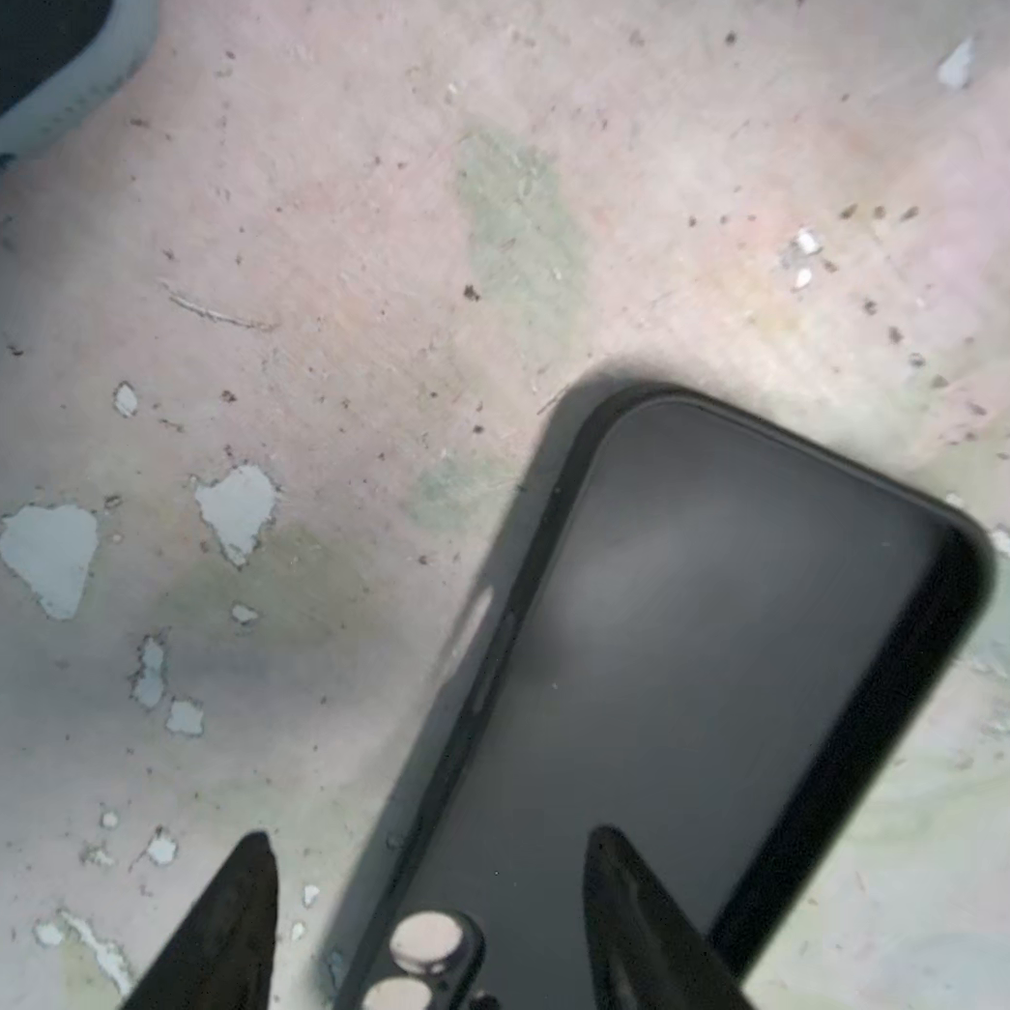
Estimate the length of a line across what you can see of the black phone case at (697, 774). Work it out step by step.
Real size ≈ 7.6 cm
Endpoints: (475, 680), (836, 834)
Size in the image = √((836 − 475)² + (834 − 680)²) = 392 px
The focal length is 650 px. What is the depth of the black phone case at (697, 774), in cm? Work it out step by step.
Distance from the camera = focal length × real size ÷ size in the image = 650 × 7.6 ÷ 392 = 12.6 cm
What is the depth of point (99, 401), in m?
0.108
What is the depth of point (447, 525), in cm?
11.4
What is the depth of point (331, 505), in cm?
11.3
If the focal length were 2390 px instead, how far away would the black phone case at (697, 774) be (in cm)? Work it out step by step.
Distance from the camera = focal length × real size ÷ size in the image = 2390 × 7.6 ÷ 392 = 46.3 cm
